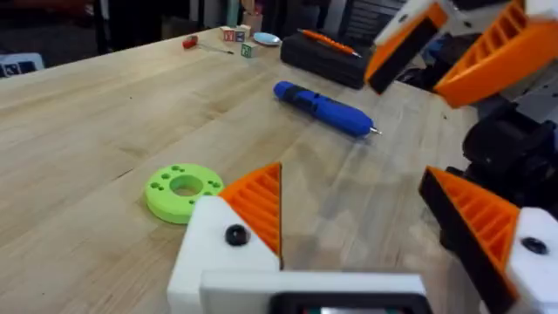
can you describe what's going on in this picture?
a gripper with white and orange fingers is reaching over a wooden table. there's a bright green ring with holes in it and a blue screwdriver-like tool on the table. farther back are some letter blocks, a small red-handled tool, a little light-colored dish and a black case with an orange pen-like item on top.

How wide is the blue screwdriver near 324,107 where the fingers would close on it? (Unit: mm) Format: JSON
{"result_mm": 45}

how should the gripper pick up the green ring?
pinch it across its outer edges

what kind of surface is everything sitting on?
it's a light wooden tabletop with visible grain.

